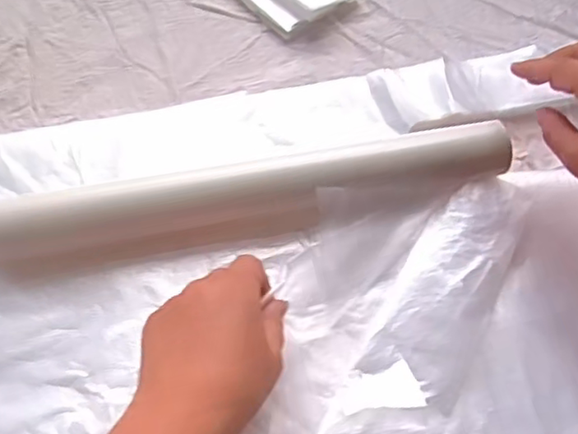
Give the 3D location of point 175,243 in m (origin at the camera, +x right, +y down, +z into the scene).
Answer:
(-0.076, 0.018, 0.417)

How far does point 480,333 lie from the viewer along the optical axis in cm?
39.0

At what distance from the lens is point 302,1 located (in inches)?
20.14

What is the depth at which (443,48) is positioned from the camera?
1.707 ft

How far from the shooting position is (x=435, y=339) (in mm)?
385

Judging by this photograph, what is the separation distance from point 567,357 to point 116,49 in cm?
40.8

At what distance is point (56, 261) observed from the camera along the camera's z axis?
0.40 m

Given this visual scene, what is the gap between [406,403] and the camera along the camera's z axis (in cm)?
36.2

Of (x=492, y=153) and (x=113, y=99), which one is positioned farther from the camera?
(x=113, y=99)

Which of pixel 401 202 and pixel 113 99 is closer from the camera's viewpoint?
pixel 401 202

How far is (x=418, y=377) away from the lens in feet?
1.23

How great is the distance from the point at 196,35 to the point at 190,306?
284 mm

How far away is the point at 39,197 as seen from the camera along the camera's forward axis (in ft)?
1.32

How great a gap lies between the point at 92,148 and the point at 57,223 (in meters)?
0.07

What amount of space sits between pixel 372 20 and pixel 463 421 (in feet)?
1.11

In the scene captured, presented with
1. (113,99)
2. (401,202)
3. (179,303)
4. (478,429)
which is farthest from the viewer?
(113,99)

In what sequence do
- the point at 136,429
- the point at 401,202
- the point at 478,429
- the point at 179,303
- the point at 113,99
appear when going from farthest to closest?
the point at 113,99, the point at 401,202, the point at 478,429, the point at 179,303, the point at 136,429

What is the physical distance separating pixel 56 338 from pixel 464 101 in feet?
1.09

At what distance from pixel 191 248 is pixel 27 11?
10.94 inches

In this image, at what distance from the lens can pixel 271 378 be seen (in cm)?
32.2

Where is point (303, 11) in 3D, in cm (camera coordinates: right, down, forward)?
(1.2, -17.1, 51.5)

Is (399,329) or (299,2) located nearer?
(399,329)

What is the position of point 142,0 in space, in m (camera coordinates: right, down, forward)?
(-0.128, -0.190, 0.539)
